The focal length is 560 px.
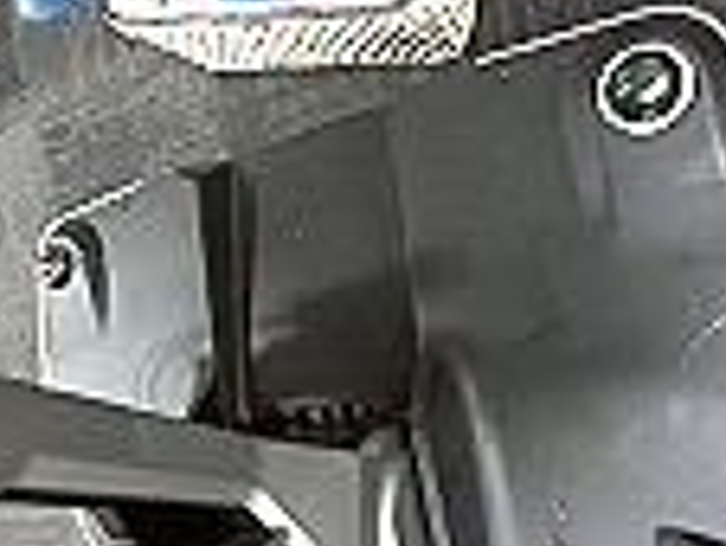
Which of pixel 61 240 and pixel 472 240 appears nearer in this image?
pixel 472 240

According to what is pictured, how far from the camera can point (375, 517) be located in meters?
0.338

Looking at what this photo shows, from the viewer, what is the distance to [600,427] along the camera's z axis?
0.345 metres

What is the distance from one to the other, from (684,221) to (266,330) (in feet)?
1.111

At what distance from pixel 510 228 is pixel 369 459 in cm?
18.0

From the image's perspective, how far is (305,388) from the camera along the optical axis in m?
0.475

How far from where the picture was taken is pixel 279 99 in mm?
786

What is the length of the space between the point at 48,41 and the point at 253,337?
762mm

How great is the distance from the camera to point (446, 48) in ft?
2.111

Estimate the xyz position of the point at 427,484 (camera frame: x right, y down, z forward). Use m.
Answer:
(0.042, 0.138, 0.359)

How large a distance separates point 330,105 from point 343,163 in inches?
11.30

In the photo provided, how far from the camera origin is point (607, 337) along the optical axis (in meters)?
0.349

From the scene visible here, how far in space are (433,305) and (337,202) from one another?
0.143m

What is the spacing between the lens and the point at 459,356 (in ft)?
1.280

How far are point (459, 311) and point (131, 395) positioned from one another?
32.8 cm

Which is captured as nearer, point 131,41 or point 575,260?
point 575,260

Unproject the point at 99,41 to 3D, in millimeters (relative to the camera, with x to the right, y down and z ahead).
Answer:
(-417, -367, 913)

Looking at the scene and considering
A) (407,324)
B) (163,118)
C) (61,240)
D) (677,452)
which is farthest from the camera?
(163,118)

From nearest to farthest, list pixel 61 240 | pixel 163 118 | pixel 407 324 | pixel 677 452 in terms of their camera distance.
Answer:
pixel 677 452 → pixel 407 324 → pixel 61 240 → pixel 163 118

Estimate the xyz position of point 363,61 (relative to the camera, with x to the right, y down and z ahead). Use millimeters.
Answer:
(1, -263, 703)

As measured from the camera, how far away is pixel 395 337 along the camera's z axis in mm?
443

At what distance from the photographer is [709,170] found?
0.330 metres

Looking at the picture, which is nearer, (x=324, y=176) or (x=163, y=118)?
(x=324, y=176)
